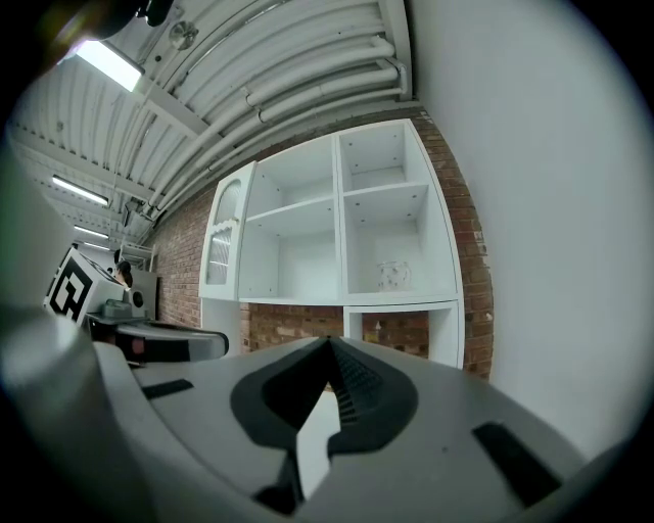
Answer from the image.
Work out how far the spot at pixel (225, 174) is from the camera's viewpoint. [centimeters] 138.2
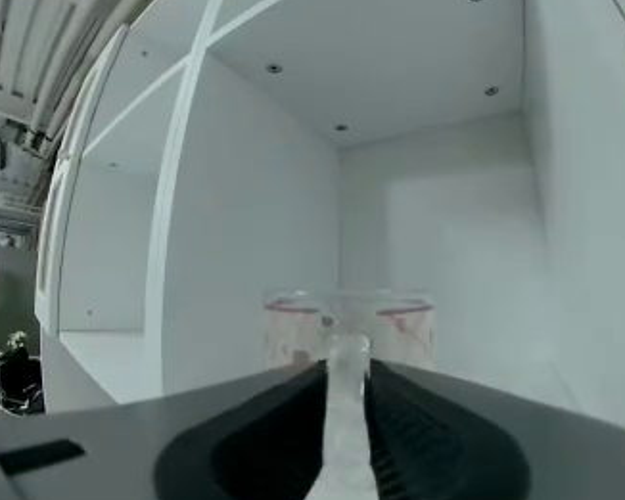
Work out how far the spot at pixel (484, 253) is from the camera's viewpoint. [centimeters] 28.8
